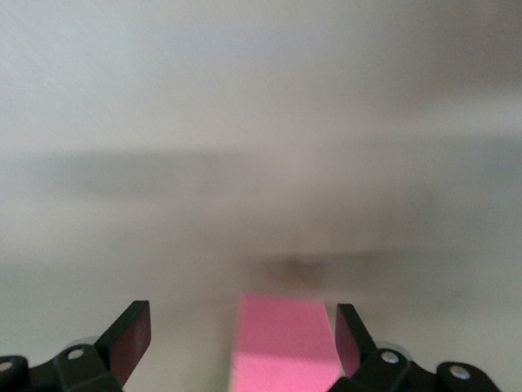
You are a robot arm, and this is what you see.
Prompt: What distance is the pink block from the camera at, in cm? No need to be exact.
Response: 17 cm

